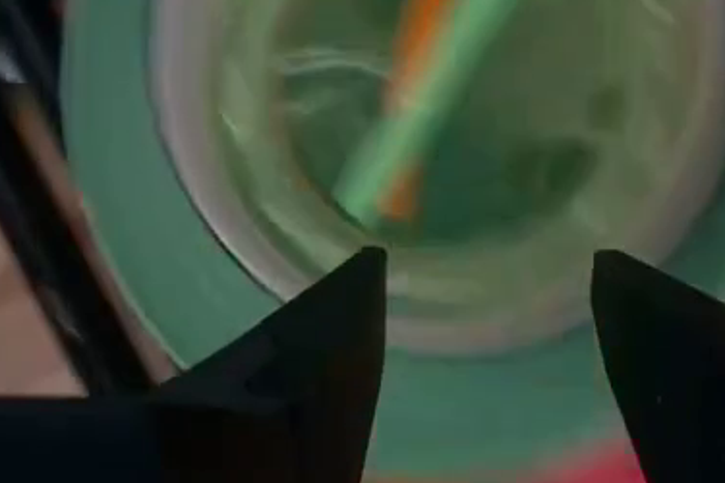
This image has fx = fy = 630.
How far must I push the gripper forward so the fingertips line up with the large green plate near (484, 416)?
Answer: Looks like 0.075 meters.
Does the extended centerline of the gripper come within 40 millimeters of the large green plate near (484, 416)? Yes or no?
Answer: no
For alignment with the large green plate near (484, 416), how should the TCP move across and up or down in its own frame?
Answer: Move 0.004 meters right and 0.094 meters down.
